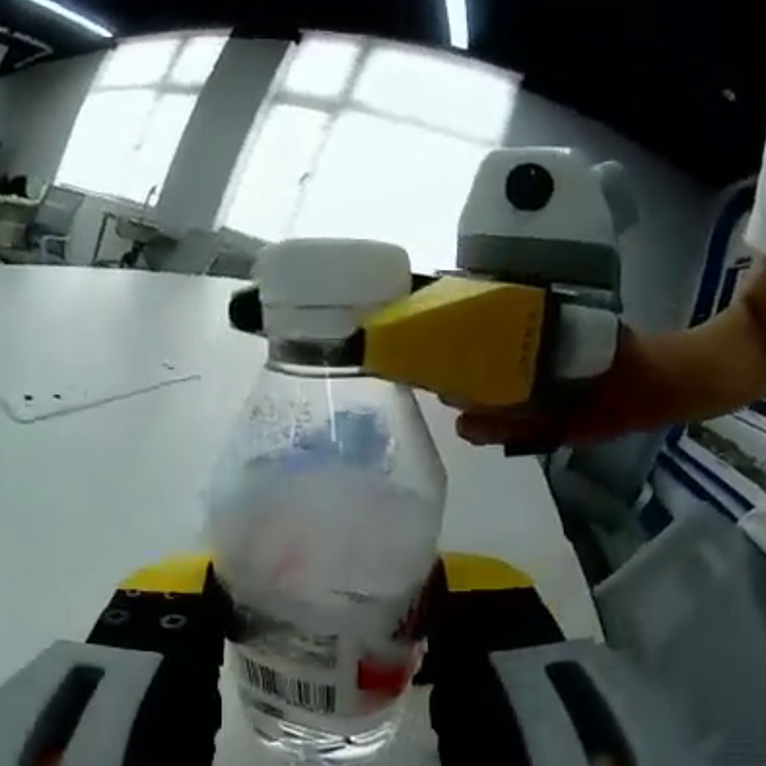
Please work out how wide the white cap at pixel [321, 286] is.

~1.8 centimeters

